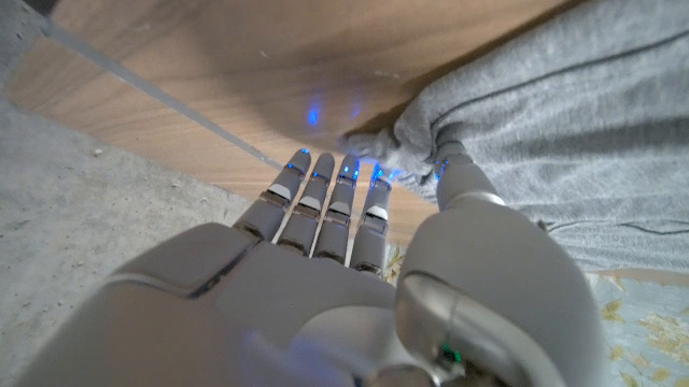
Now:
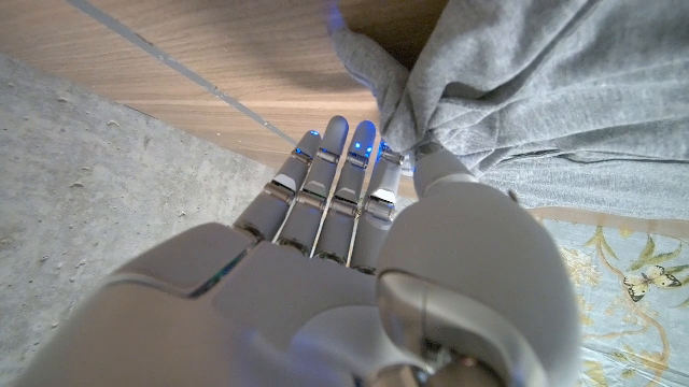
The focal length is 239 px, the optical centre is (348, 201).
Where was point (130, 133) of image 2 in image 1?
[215, 207]
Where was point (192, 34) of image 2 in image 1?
[293, 145]
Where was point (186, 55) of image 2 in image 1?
[283, 156]
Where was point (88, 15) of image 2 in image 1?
[223, 138]
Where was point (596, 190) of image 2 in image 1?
[685, 255]
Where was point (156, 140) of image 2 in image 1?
[232, 211]
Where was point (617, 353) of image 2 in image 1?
out of view
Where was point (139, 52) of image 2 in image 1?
[247, 155]
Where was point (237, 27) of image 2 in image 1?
[331, 141]
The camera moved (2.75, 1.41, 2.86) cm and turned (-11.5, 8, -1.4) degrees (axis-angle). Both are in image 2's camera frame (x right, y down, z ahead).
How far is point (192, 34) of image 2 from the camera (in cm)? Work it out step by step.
Same point in image 1: (293, 145)
Lens distortion: small, but non-square pixels can throw off triangulation
Estimated depth ≈ 15.2 cm
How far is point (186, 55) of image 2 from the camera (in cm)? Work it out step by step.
Same point in image 1: (283, 156)
Lens distortion: small, but non-square pixels can throw off triangulation
Estimated depth ≈ 17.5 cm
